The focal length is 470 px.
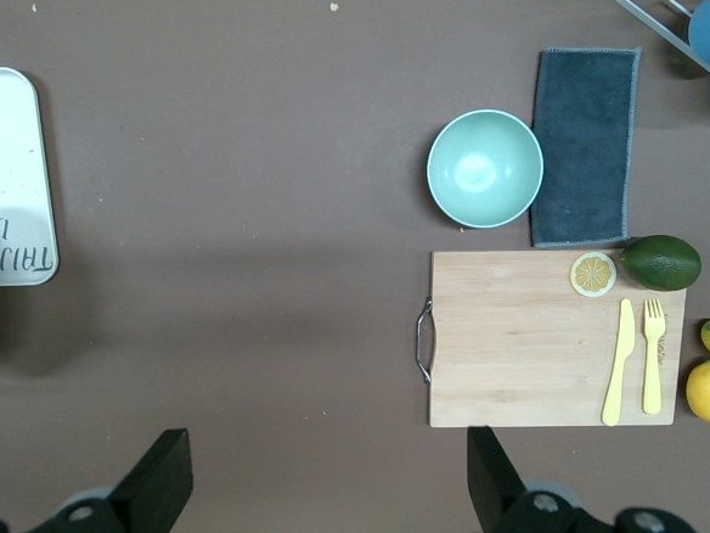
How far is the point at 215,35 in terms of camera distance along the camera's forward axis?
564mm

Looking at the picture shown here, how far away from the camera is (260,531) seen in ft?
2.194

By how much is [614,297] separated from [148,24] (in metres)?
0.671

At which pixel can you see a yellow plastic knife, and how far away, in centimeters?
[619, 363], 61.0 centimeters

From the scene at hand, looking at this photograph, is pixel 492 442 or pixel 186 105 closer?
pixel 492 442

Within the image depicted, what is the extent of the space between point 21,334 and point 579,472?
0.778 m

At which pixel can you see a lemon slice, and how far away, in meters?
(593, 274), 0.590 meters

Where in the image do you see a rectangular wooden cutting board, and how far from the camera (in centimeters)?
[528,336], 60.7 centimeters

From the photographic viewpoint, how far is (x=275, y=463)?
651 millimetres

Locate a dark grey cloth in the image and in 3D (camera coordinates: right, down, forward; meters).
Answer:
[586, 146], at (0.287, -0.149, 0.575)

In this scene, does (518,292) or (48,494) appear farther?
(48,494)

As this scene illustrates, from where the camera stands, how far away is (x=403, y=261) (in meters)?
0.604

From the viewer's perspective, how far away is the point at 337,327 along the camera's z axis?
61.9 centimetres

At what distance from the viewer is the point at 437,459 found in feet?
2.120

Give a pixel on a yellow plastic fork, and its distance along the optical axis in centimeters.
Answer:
[653,354], 60.7 centimeters

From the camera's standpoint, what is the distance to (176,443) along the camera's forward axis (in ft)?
0.455

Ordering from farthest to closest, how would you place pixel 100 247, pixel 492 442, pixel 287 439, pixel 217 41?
1. pixel 287 439
2. pixel 100 247
3. pixel 217 41
4. pixel 492 442

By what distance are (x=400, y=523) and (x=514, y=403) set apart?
238 mm

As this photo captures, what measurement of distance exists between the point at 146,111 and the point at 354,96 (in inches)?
10.12

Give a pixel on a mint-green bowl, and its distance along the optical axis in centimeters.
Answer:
[485,168], 57.2 centimeters

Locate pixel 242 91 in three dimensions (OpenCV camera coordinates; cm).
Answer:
(-13.7, -21.4, 57.4)

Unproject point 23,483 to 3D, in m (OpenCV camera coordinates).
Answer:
(-0.462, 0.303, 0.659)

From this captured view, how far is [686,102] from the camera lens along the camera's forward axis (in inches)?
22.42
